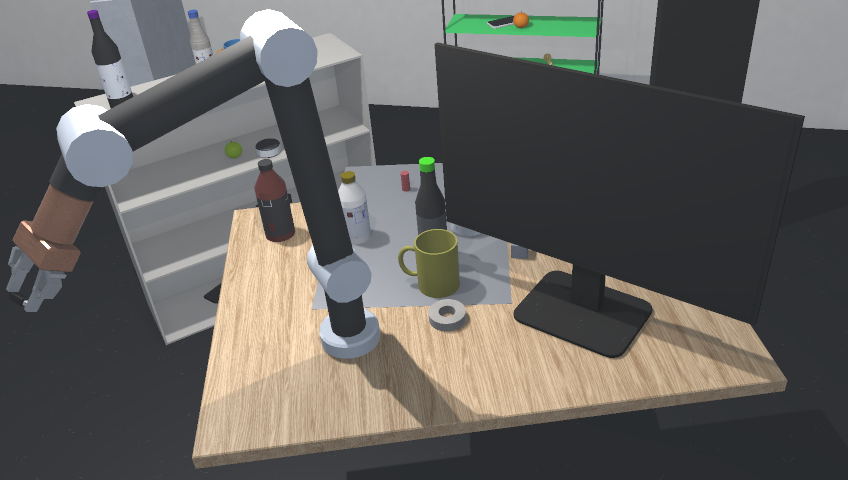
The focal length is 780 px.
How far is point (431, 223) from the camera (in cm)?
156.3
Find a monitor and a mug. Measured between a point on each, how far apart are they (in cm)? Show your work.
Monitor: pixel (613, 189), depth ≈ 127.5 cm
Mug: pixel (435, 267), depth ≈ 149.1 cm
Gap across the image ≈ 31.7 cm
Depth gap = 149.1 - 127.5 = 21.6 cm
Total distance = √(gap across the image² + depth gap²) = √(31.7² + 21.6²) = 38.4 cm
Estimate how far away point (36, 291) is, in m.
1.082
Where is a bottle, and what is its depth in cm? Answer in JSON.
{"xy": [273, 203], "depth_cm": 167.3}
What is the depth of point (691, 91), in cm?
263.1
